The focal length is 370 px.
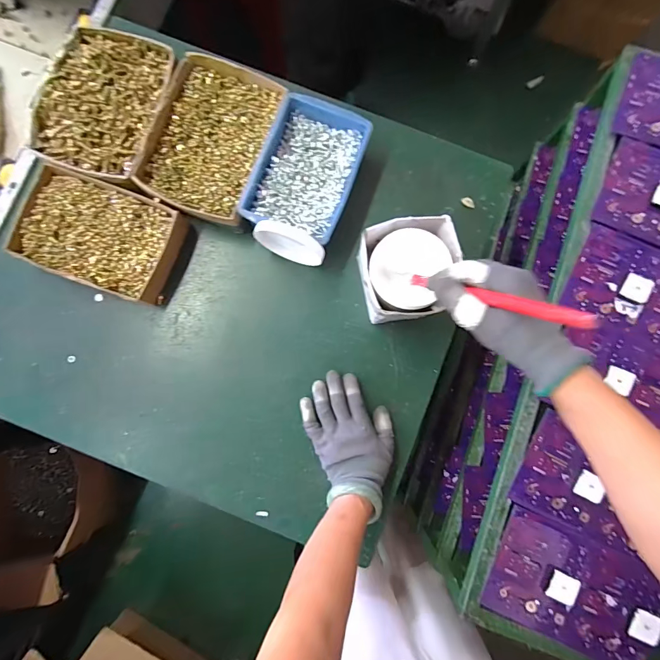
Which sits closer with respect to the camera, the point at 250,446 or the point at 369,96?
the point at 250,446

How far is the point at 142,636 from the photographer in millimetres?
1136

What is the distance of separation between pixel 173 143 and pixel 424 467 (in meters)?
0.778

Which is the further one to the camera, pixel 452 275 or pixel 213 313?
pixel 213 313

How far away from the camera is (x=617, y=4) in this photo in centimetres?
119.2

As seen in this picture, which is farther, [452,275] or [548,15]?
[548,15]

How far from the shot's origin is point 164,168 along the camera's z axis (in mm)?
548

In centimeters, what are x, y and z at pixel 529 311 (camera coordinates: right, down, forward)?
(16.0, -1.5, 29.5)

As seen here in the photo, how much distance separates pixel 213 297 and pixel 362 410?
28.0cm

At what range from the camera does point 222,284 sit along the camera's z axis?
56.0 centimetres

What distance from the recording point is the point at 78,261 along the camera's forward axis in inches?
20.96

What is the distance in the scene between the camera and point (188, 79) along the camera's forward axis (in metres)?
0.554

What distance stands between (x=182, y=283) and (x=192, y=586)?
1.373 metres

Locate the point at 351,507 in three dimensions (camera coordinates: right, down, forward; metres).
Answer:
(0.026, 0.210, 0.436)

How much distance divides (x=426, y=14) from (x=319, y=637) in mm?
1719

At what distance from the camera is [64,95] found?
0.545 meters

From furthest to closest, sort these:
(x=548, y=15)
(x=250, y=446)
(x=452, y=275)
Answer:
(x=548, y=15) → (x=250, y=446) → (x=452, y=275)

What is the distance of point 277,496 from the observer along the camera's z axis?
529 mm

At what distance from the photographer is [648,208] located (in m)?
0.499

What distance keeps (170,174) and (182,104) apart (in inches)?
4.22

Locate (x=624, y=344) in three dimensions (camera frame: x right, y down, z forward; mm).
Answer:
(386, 19, 480)

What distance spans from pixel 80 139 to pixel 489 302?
603 millimetres

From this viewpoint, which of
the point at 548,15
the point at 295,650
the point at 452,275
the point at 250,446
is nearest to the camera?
the point at 295,650
